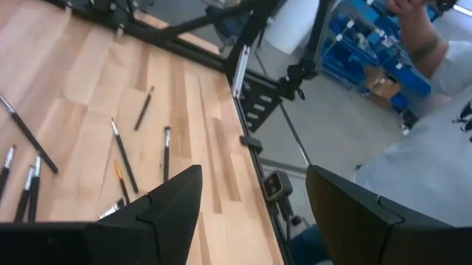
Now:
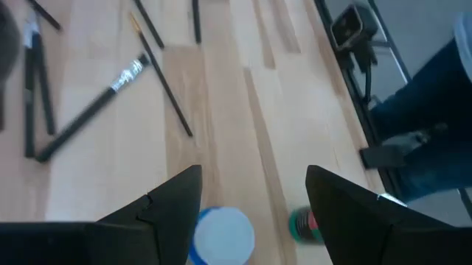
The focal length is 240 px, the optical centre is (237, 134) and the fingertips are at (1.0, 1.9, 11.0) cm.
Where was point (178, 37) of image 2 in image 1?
[150, 182]
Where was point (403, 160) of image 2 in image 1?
out of view
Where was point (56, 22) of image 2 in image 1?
[55, 167]
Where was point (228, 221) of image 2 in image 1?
out of view
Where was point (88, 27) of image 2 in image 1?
[80, 172]
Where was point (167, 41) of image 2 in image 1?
[141, 186]
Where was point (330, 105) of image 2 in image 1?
[261, 246]
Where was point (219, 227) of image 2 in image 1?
out of view
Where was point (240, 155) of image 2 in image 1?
out of view
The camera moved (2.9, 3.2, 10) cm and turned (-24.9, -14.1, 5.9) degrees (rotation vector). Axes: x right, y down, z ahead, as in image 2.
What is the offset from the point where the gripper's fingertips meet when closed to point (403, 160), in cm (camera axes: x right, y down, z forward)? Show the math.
Same point in image 1: out of view, so can't triangulate
Depth by eye ~ 28.4 cm
Right of the camera ~ 19.9 cm
Down from the camera ~ 3.0 cm
From the fingertips = (right, down, depth) - fingertips = (19.9, 3.0, 28.4) - (1.0, 1.9, 11.0) = (18.9, 1.1, 17.4) cm
Between the fingers? no
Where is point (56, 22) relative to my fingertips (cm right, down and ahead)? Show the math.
Same point in image 1: (55, 167)
Lens distortion: small
Without the rotation = (55, 167) rotated by (24.9, 14.1, -5.9) degrees = (131, 77)
Disparity in x = 131 - 56 = 75 px
Pixels from centre = 131 - 237 = -106 px
Depth = (focal length * move right - pixels from centre * move ahead) / disparity = (240 * 2.9 - (-106) * 10) / 75 = (696 - (-1060)) / 75 = 1756 / 75 = 23.4 cm
Right of the camera ~ -17.9 cm
Down from the camera ~ -11.2 cm
From the fingertips = (right, down, depth) - fingertips = (-17.9, -11.2, 23.4) - (1.0, 1.9, 11.0) = (-18.9, -13.1, 12.4) cm
Between the fingers? no
